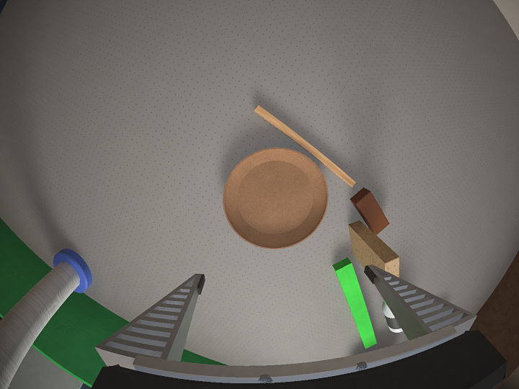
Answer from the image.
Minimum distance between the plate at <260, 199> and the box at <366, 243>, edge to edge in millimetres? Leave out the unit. 48
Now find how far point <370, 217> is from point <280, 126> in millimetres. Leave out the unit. 177
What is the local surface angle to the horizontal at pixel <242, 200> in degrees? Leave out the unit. 0
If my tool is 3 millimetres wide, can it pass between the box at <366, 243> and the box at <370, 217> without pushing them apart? yes
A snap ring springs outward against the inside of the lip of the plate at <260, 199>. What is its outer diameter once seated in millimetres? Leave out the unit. 134
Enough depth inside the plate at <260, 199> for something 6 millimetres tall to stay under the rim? yes
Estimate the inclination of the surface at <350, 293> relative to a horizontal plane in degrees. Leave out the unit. 0
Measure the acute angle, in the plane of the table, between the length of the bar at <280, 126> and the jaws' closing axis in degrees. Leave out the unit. 37
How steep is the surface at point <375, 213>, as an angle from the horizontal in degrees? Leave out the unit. 0
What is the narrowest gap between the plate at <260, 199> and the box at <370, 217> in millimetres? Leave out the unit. 38
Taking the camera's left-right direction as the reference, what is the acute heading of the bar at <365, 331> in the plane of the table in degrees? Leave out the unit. 63
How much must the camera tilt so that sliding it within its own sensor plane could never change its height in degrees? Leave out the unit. 16
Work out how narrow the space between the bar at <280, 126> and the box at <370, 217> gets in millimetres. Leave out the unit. 16
